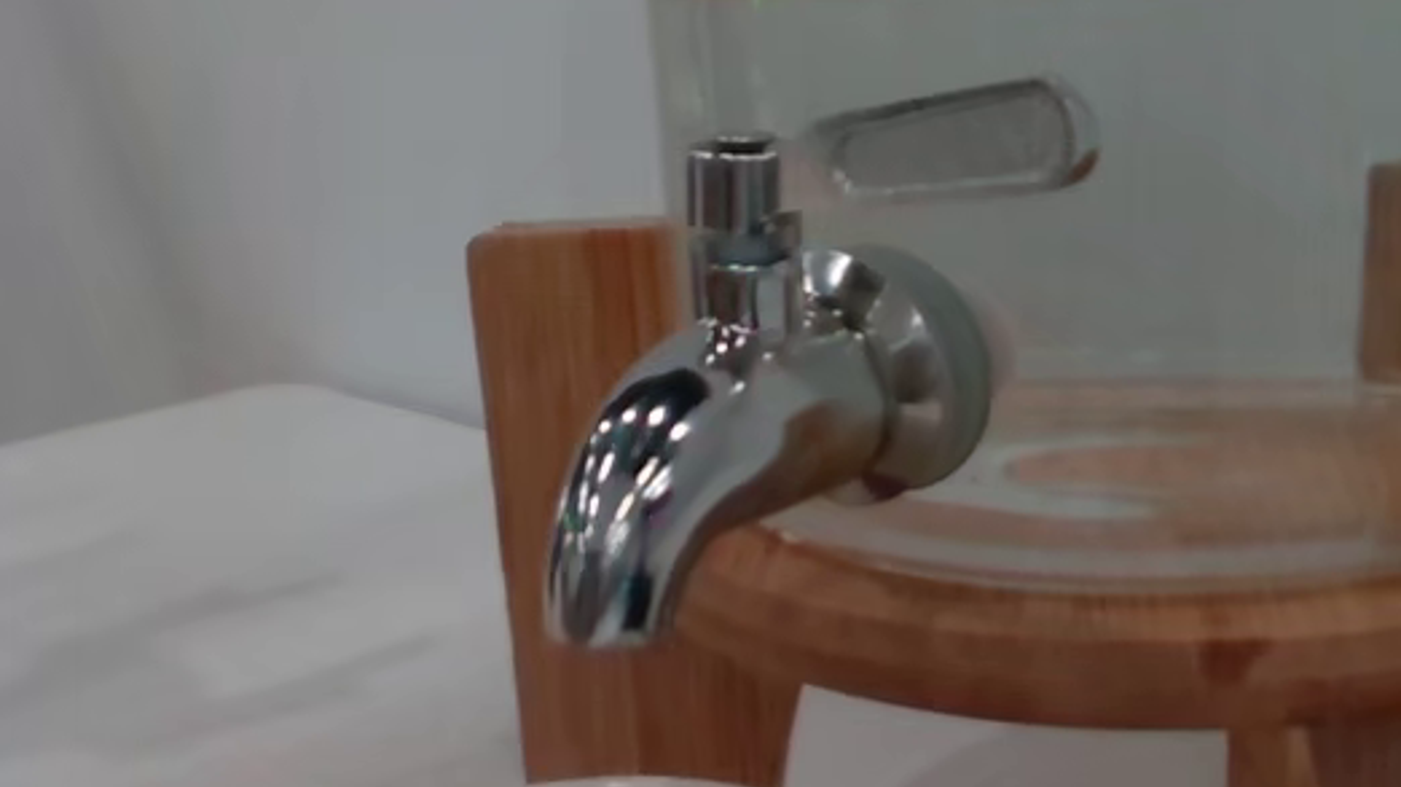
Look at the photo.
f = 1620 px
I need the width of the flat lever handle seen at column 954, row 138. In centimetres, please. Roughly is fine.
Something like 1 cm.
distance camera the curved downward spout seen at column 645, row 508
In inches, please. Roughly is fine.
It's 7 in away.
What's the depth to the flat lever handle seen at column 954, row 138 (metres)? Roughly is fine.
The flat lever handle seen at column 954, row 138 sits about 0.16 m away.
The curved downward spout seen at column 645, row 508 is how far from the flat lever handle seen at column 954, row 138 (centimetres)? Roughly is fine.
It comes to 5 cm.
